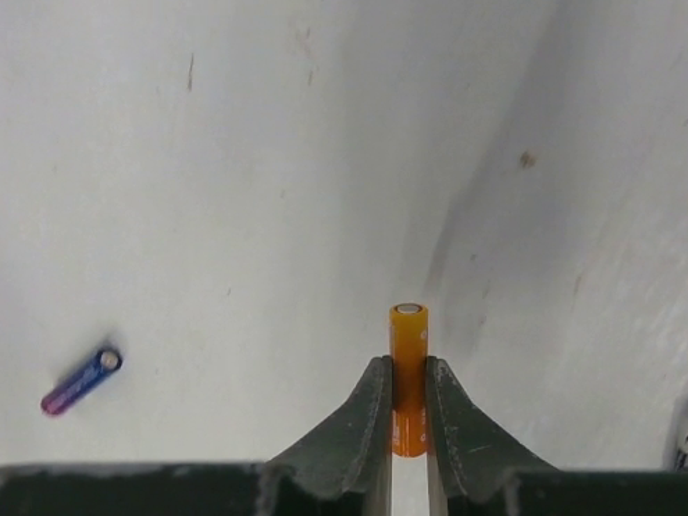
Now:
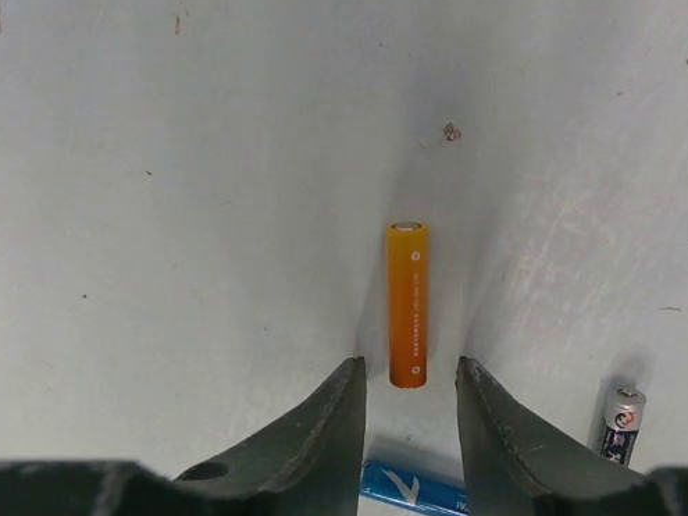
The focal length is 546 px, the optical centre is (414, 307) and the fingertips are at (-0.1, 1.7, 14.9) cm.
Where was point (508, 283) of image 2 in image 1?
[579, 298]
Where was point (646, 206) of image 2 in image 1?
out of view
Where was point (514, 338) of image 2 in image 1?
[586, 352]
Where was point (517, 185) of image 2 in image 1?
[589, 206]
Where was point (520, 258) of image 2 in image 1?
[591, 274]
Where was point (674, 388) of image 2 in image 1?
out of view
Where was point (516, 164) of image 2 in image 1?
[587, 188]
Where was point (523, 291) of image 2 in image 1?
[594, 306]
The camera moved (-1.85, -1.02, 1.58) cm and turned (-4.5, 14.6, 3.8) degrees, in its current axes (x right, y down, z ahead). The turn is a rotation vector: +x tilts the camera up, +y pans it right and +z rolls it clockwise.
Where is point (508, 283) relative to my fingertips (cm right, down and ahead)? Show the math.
Match in image 1: (579, 298)
Lens distortion: small
Without the rotation = (579, 298) rotated by (4.5, -14.6, -3.8) degrees = (433, 250)
Parallax in x = 433 - 508 = -75 px
Pixels from centre = 433 - 414 = 19 px
Depth = (focal length * move right - pixels from centre * move ahead) / parallax = (546 * (-1.85) - 19 * 1.58) / (-75) = (-1010.1 - 30.02) / (-75) = -1040.12 / (-75) = 13.9 cm
Right of the camera = (x - centre x) * depth / focal length = (508 - 414) * 13.9 / 546 = 2.4 cm
Down from the camera = (y - centre y) * depth / focal length = (283 - 307) * 13.9 / 546 = -0.6 cm
From the fingertips = (right, down, depth) - fingertips = (2.4, -0.6, 13.9) - (-0.1, 1.7, 14.9) = (2.5, -2.3, -1.0) cm
Between the fingers? no
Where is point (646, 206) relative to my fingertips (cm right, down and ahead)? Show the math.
Match in image 1: out of view, so can't triangulate
Estimated depth ~ 13.3 cm
Right of the camera = (x - centre x) * depth / focal length = (646 - 414) * 13.3 / 546 = 5.7 cm
Down from the camera = (y - centre y) * depth / focal length = (206 - 307) * 13.3 / 546 = -2.5 cm
From the fingertips = (right, down, depth) - fingertips = (5.7, -2.5, 13.3) - (-0.1, 1.7, 14.9) = (5.8, -4.2, -1.6) cm
Between the fingers? no
